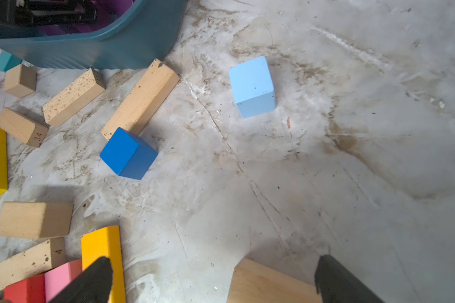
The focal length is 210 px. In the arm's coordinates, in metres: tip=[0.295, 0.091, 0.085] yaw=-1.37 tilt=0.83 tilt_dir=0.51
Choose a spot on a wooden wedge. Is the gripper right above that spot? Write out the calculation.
Wooden wedge: pixel (271, 292)
Where the gripper would land: (246, 249)
Offset right in the image ≈ 0.019 m
Offset up in the image ≈ -0.018 m
Image right, in the arm's axes = (cos(yaw), sin(yaw)) = (cos(-1.37), sin(-1.37)) = (0.199, -0.980)
Image up, in the arm's axes = (-sin(yaw), cos(yaw)) = (0.980, 0.199)
Move = offset right × image right + offset up × image up = 0.019 × (0.199, -0.980) + (-0.018) × (0.980, 0.199) = (-0.014, -0.022) m
Goal = tip + move = (0.295, 0.091) + (-0.014, -0.022) = (0.281, 0.069) m
Length of the move = √((-0.014)² + (-0.022)²) = 0.026 m
Lined up (within 0.02 m)? 0.026 ≥ 0.02, so no
